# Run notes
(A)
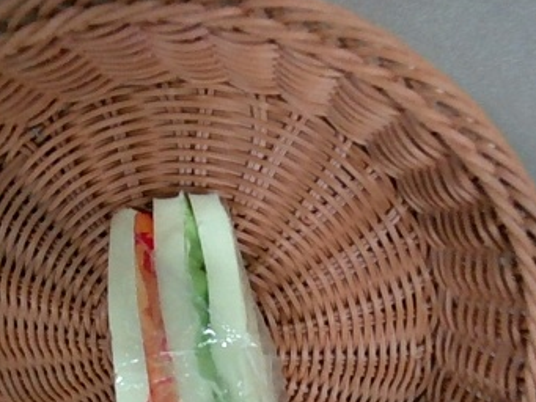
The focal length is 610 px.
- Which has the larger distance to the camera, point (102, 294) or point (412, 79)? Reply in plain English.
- Probably point (102, 294).
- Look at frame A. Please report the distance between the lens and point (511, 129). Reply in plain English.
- Maybe 254 mm.
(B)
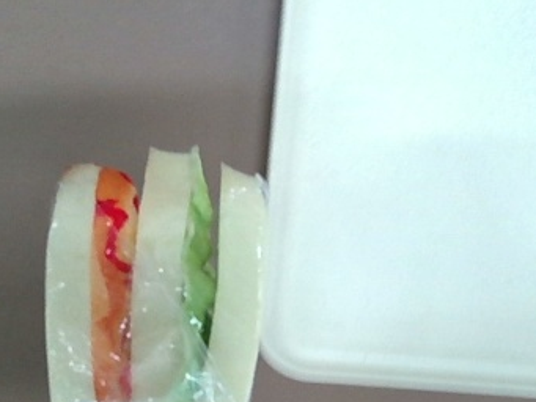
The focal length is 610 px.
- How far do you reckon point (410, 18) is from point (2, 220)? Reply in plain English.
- Around 229 mm.
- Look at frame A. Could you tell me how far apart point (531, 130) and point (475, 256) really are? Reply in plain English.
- Just about 61 mm.
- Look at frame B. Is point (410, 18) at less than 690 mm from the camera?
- Yes
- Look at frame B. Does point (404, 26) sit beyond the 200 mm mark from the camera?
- Yes
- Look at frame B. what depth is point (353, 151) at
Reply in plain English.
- Approximately 311 mm.
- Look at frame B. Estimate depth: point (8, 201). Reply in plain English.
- Approximately 319 mm.
